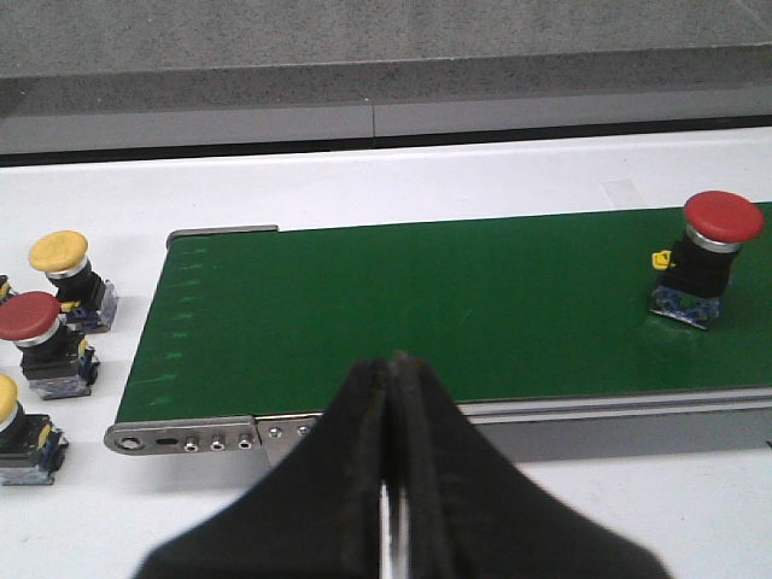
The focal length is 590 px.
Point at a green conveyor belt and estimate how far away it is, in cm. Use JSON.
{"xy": [521, 306], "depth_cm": 36.6}
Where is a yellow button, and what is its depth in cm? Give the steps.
Pixel: (57, 252)
Endpoints: (30, 251), (85, 251)
Size in the image = 85 - 30 = 55 px
Real size ≈ 3.6 cm
Depth = focal length × real size / size in the image = 590 × 3.6 / 55 = 38.6 cm
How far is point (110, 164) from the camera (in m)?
0.60
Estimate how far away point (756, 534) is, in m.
0.33
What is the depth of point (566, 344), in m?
0.34
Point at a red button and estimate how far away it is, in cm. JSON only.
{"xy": [721, 216], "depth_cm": 32.0}
